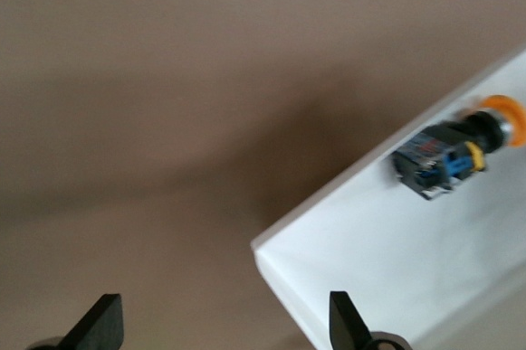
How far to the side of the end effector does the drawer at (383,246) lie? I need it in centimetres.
right 11.8 centimetres

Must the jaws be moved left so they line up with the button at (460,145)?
nope

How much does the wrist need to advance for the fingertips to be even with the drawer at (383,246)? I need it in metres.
0.117 metres

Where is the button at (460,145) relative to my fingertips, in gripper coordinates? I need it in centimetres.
right 16.2 centimetres, up 7.1 centimetres, forward 9.4 centimetres

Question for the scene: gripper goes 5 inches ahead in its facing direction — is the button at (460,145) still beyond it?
nope

